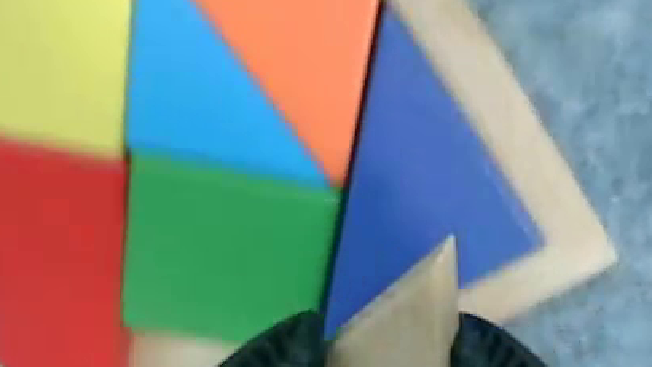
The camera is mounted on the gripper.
Prompt: If x runs from the photo's left edge rightward, is the green square's x minus the red triangle at (8, 230)'s x negative?
1) no 2) yes
Response: 1

Prompt: Swinging the camera to the right, is the green square lost from view earlier or later than the middle of the current shot?
1) later 2) earlier
Response: 2

Prompt: In the camera's image, would moving the light blue triangle at (196, 104) straight to the right head it toward the red triangle at (8, 230)?
1) no 2) yes
Response: 1

